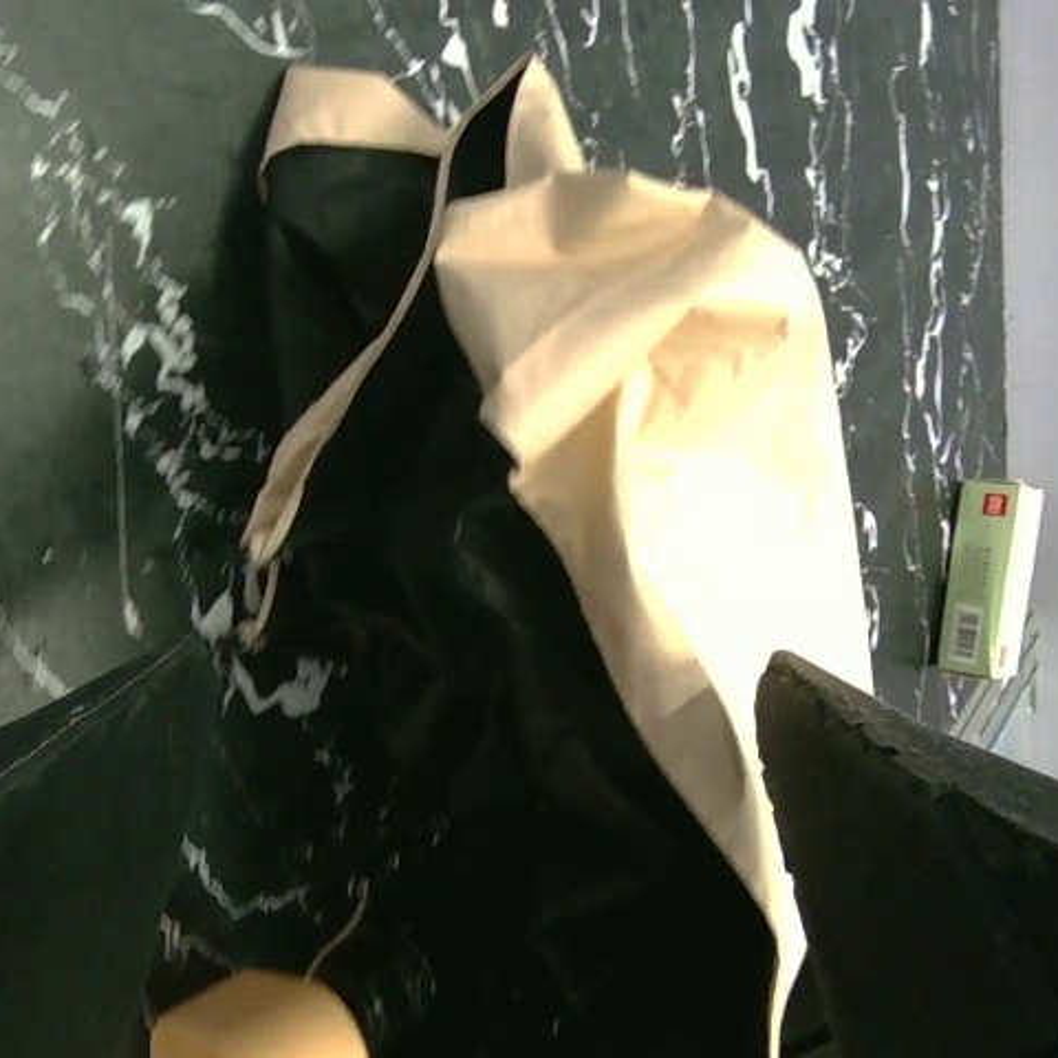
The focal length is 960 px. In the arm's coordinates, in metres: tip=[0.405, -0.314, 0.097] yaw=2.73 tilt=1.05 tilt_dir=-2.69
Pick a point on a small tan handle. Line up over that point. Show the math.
Small tan handle: at (270, 1015)
Where the gripper would land: (203, 584)
Error right in the picture ≈ -0.013 m, after correcting for the viewing angle (in raw pixels, the point is right of the landing spot)
Error up in the picture ≈ -0.075 m
Picture right, in the arm's axes = (cos(yaw), sin(yaw)) = (cos(2.73), sin(2.73)) = (-0.916, 0.400)
Picture up, in the arm's axes = (-sin(yaw), cos(yaw)) = (-0.400, -0.916)
Move = error right × picture right + error up × picture up = -0.013 × (-0.916, 0.400) + (-0.075) × (-0.400, -0.916) = (0.042, 0.064) m
Goal = tip + move = (0.405, -0.314) + (0.042, 0.064) = (0.447, -0.250) m
Distance to move = √(0.042² + 0.064²) = 0.077 m
Lined up already (within 0.02 m)? 0.077 ≥ 0.02, so no
